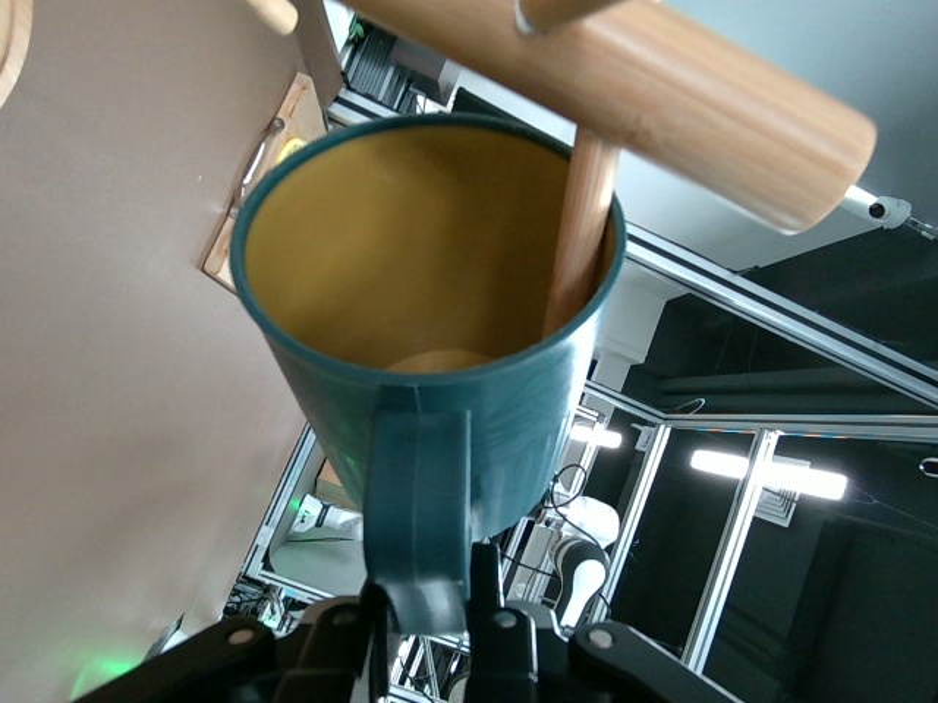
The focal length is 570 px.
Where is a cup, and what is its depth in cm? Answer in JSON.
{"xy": [392, 249], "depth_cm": 15.6}
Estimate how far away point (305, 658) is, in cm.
10.2
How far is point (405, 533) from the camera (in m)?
0.091
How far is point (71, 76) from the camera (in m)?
0.304
